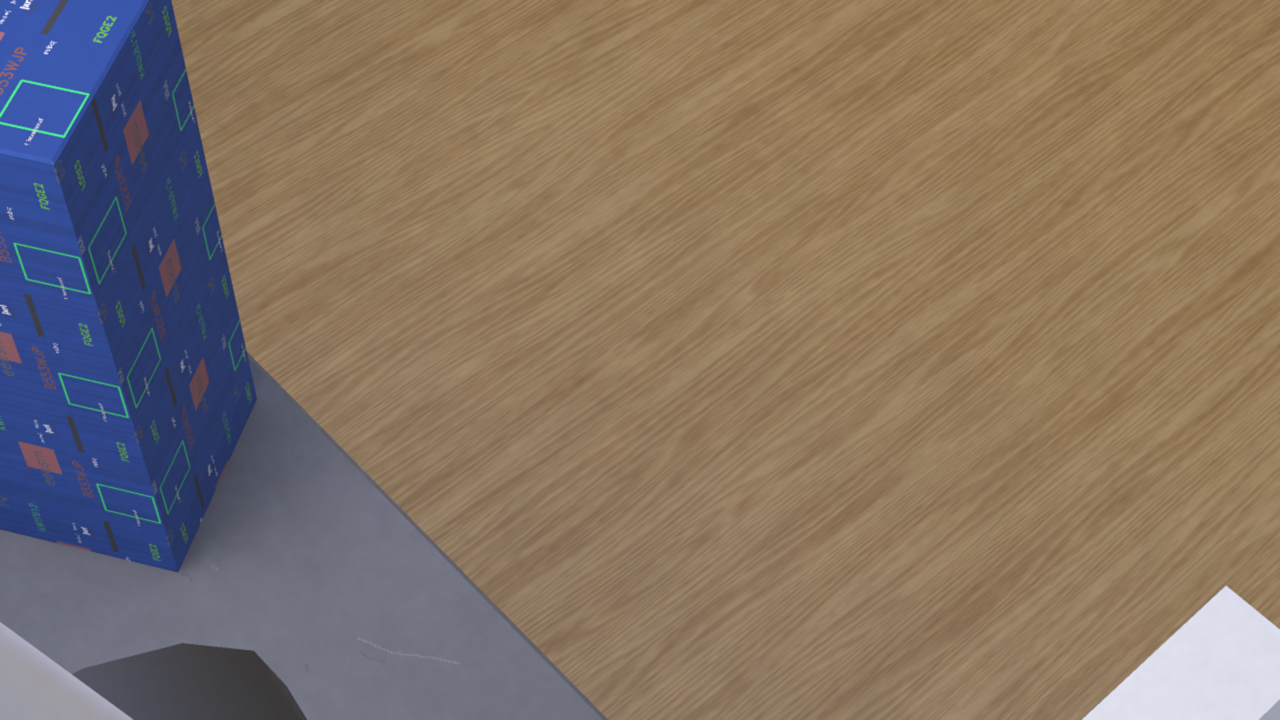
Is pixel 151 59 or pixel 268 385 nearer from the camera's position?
pixel 151 59

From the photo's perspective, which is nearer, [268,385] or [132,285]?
[132,285]

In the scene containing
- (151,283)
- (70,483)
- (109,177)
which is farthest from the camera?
(70,483)

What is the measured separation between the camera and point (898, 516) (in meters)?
1.73

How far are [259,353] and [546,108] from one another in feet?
1.28

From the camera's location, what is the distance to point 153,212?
0.57m

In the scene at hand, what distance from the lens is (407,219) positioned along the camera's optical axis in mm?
1909

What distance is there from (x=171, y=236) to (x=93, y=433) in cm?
6.3

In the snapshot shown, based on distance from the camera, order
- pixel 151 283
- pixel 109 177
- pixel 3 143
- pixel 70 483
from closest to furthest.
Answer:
pixel 3 143 < pixel 109 177 < pixel 151 283 < pixel 70 483

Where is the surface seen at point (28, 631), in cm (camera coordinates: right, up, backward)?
(-19.2, -8.5, -63.9)

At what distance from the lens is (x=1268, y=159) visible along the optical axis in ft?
6.51

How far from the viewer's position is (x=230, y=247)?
74.14 inches

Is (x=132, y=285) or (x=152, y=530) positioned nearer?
(x=132, y=285)

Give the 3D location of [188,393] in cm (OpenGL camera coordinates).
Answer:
(-13.8, -1.0, -62.5)

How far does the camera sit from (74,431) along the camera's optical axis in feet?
1.96

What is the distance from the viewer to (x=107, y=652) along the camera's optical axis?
0.64 meters

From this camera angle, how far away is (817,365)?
1.82 m

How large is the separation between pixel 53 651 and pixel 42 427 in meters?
0.08

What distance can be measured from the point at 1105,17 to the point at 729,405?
25.04 inches

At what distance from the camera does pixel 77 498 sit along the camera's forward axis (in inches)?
24.79

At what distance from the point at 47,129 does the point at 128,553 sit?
0.19m

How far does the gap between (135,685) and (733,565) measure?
1.30 metres

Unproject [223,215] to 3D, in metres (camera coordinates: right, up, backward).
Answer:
(-0.389, 0.135, -1.906)
